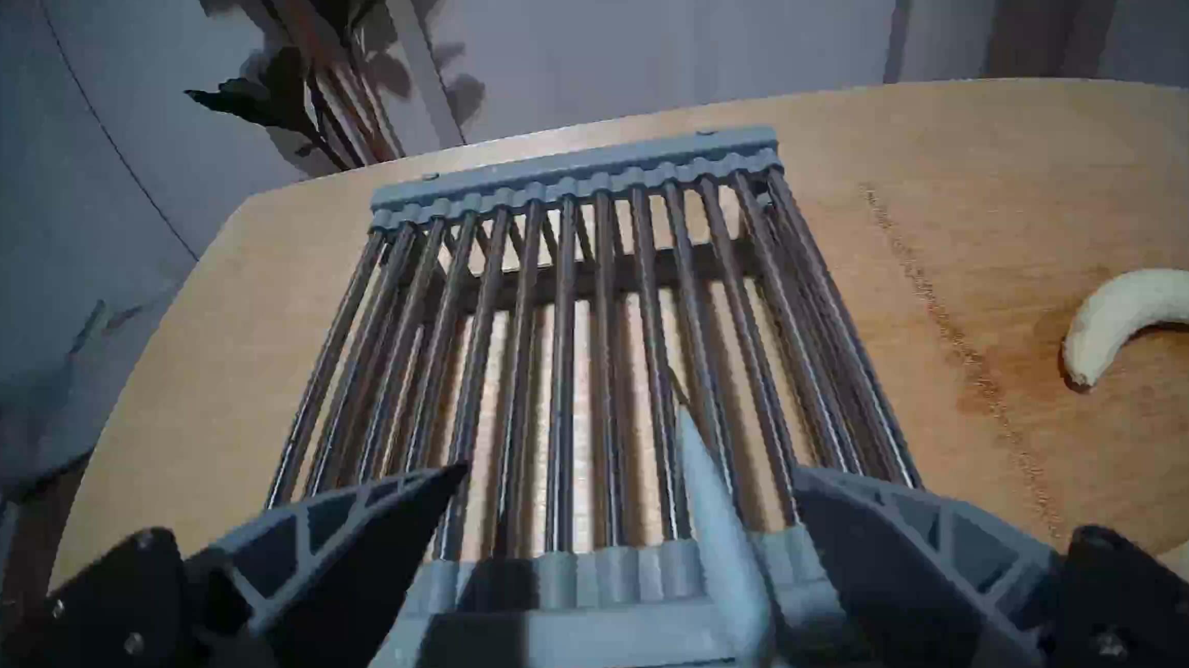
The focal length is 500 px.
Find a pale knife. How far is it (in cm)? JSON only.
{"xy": [720, 552], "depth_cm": 9.9}
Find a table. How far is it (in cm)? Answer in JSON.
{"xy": [220, 323], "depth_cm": 35.1}
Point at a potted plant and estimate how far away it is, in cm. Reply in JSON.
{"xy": [301, 6], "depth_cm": 100.2}
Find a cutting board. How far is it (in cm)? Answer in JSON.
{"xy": [983, 256], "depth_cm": 26.7}
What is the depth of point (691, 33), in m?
1.39
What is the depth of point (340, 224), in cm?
41.4
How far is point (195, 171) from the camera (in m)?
1.53
